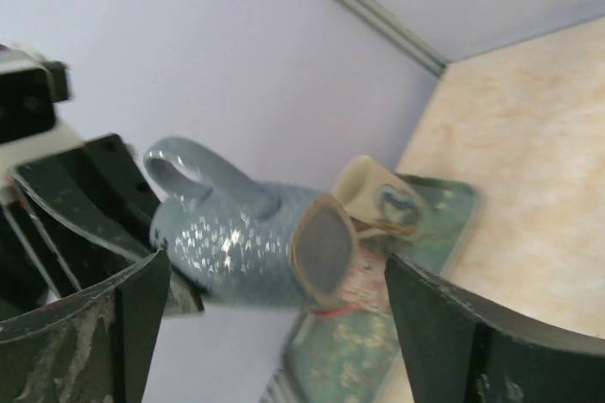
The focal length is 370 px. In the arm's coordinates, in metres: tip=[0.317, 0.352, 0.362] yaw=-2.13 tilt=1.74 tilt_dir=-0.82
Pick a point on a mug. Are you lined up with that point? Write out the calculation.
Mug: pixel (256, 237)
Going straight down, the gripper lands at: (278, 261)
Error right in the picture ≈ 0.001 m
Error up in the picture ≈ 0.006 m
Picture right, in the arm's axes = (cos(yaw), sin(yaw)) = (cos(-2.13), sin(-2.13)) = (-0.531, -0.848)
Picture up, in the arm's axes = (-sin(yaw), cos(yaw)) = (0.848, -0.531)
Move = error right × picture right + error up × picture up = 0.001 × (-0.531, -0.848) + 0.006 × (0.848, -0.531) = (0.005, -0.004) m
Goal = tip + move = (0.317, 0.352) + (0.005, -0.004) = (0.322, 0.348) m
Length of the move = √(0.005² + (-0.004)²) = 0.006 m
Lined up (within 0.02 m)? 0.006 < 0.02, so yes
